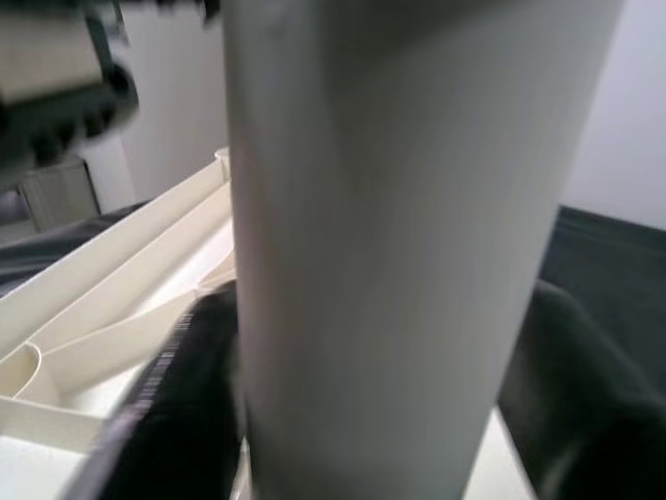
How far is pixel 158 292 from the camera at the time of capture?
0.36 meters

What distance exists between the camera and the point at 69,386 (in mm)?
266

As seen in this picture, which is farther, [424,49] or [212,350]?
[212,350]

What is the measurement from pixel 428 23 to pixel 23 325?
0.33 m

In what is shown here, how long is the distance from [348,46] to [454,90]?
0.01m

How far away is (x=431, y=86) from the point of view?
43 millimetres

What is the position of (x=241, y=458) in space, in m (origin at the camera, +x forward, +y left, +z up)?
(0.063, 0.014, -0.032)

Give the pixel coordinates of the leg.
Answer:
(405, 250)

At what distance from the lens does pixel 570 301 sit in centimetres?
7.1

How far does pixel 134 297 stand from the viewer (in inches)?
13.70

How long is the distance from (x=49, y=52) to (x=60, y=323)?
26.0cm

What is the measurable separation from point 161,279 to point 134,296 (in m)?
0.03

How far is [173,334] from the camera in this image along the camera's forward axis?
66 millimetres

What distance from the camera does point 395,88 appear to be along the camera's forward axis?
4.3 centimetres

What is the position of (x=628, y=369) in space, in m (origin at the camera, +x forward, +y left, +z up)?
(0.060, -0.042, -0.018)

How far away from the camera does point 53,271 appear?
31.7cm
